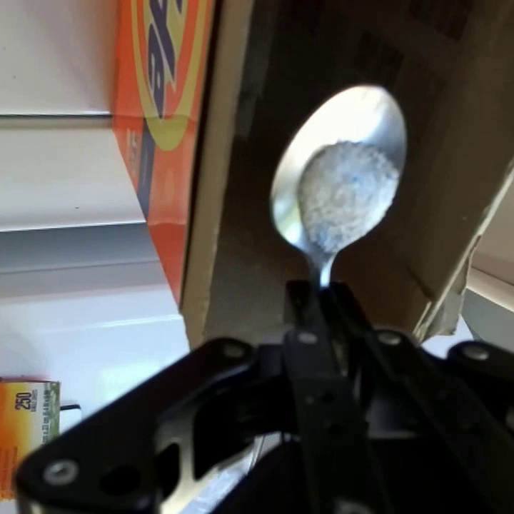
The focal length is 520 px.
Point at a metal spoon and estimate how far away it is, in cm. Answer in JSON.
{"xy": [342, 161], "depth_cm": 14.6}
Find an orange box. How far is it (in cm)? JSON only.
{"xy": [164, 26], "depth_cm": 21.7}
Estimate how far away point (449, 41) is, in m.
0.207
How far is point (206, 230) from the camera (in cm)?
17.9
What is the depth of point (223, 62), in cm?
15.6
